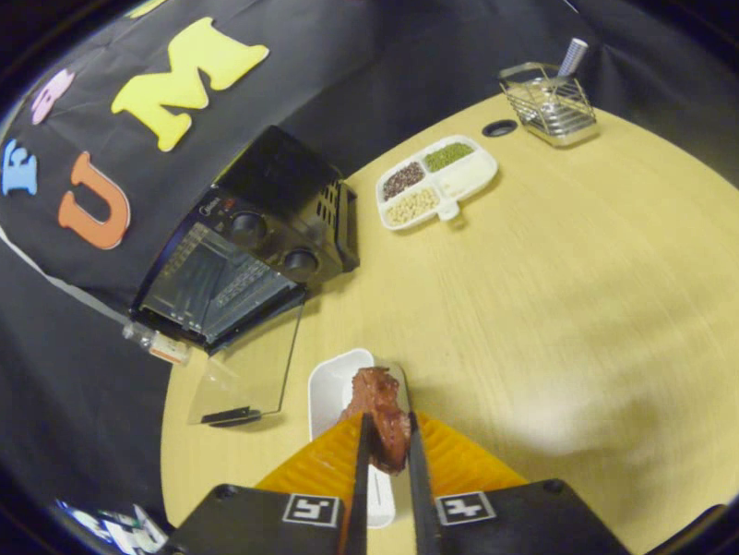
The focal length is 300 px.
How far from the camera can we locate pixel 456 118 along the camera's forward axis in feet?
1.48

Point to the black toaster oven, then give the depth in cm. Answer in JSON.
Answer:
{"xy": [251, 249], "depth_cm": 30.1}

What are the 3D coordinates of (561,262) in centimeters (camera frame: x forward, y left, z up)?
(20.0, -15.1, 1.6)

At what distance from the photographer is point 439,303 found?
25.5cm

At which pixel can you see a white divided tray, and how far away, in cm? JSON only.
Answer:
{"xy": [436, 183], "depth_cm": 33.8}

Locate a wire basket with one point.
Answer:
(550, 103)

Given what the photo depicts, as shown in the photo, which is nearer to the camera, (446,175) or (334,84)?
(446,175)

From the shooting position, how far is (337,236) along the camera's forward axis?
0.35m

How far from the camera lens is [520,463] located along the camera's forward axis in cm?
13.5

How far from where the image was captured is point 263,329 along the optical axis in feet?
1.38

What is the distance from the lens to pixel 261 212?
270mm

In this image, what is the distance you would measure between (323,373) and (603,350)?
21.7 centimetres

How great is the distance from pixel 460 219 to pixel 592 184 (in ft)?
0.49

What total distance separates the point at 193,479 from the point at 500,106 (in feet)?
3.08

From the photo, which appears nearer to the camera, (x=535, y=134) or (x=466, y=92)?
(x=535, y=134)

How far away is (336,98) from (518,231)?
51.4 centimetres

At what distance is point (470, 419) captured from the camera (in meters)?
0.18

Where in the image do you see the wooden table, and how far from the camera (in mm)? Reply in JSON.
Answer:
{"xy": [574, 331], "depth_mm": 167}

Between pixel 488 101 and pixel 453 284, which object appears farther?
pixel 488 101

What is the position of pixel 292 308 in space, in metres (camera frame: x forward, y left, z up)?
(0.398, 0.107, -0.048)

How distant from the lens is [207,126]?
517mm

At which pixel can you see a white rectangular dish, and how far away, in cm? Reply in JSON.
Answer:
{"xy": [330, 392], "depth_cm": 22.9}
